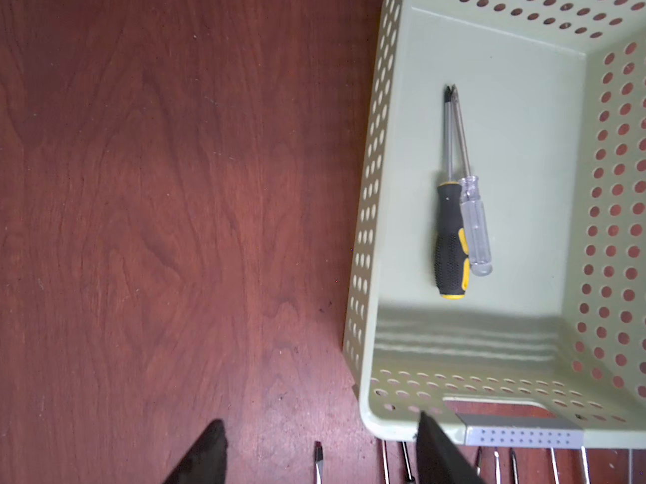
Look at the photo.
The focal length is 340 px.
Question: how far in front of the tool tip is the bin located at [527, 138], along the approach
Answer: 232mm

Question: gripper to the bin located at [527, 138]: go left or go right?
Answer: Right

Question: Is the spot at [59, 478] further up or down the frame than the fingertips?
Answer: Down

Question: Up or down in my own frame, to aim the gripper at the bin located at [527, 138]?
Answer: Up

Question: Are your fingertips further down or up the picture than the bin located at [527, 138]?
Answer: Down

